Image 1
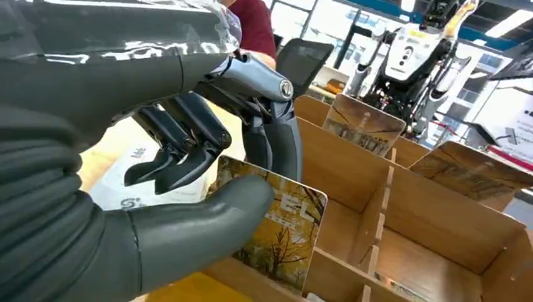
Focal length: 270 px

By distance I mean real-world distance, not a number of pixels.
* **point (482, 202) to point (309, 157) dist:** 12.6 cm
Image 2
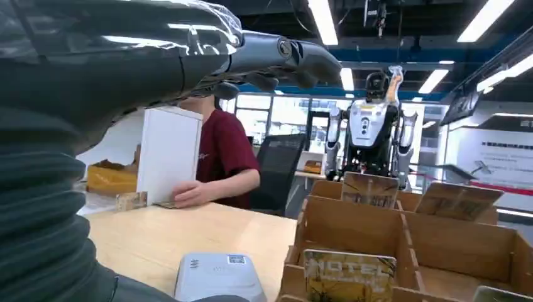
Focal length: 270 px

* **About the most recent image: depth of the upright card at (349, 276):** 16.3 cm
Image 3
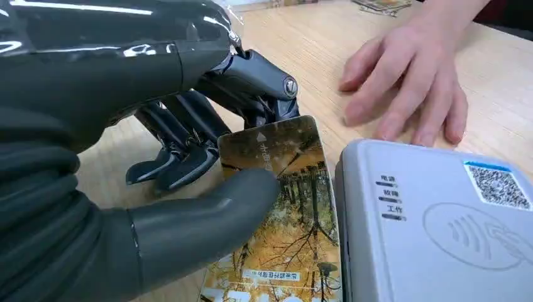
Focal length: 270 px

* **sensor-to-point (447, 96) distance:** 19.7 cm
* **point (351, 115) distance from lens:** 20.5 cm
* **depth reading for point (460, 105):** 20.5 cm
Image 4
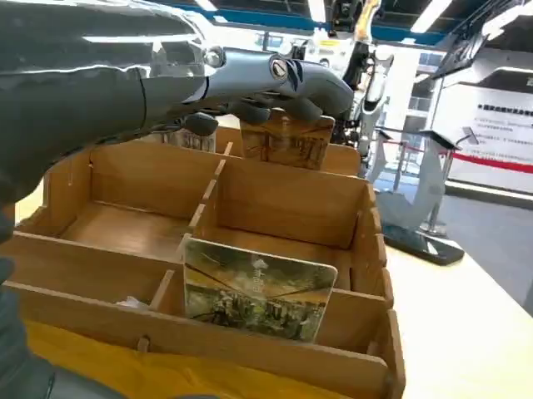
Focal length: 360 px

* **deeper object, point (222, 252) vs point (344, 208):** point (344, 208)
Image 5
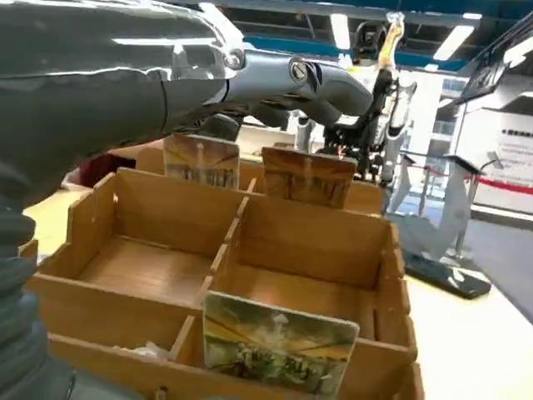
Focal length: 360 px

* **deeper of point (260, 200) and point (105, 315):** point (260, 200)
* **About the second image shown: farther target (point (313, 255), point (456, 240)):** point (456, 240)
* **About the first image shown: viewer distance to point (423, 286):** 17.9 cm
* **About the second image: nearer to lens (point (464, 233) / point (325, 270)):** point (325, 270)
